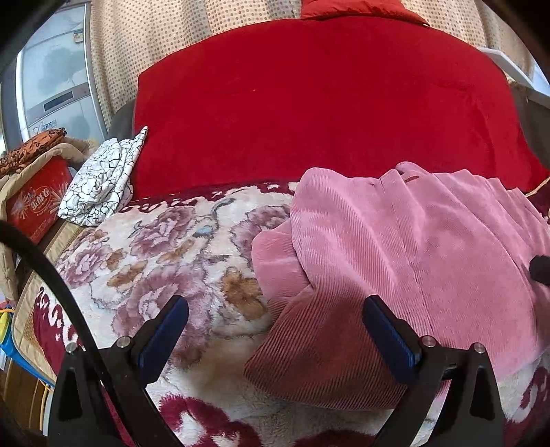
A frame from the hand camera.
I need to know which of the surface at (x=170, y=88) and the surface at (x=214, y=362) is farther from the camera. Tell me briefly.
The surface at (x=170, y=88) lies farther out.
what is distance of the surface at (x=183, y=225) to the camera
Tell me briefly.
0.318 m.
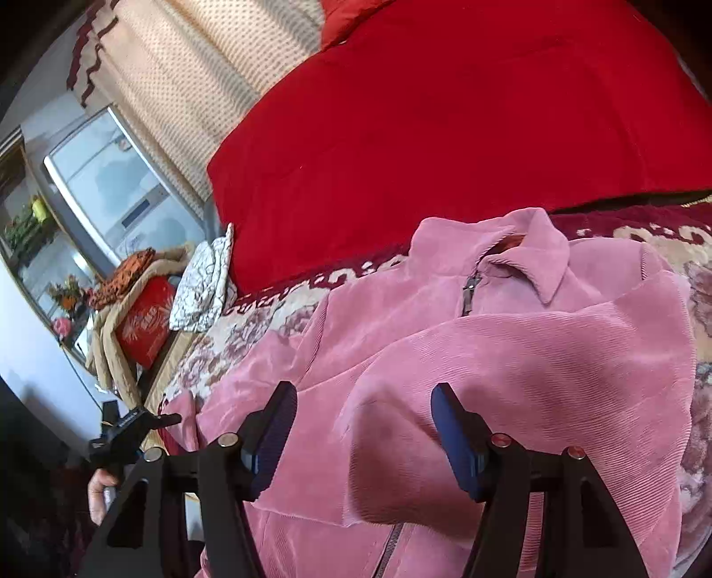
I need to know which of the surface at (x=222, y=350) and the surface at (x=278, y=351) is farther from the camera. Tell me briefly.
The surface at (x=222, y=350) lies farther out.
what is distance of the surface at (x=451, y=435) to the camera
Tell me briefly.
0.087 m.
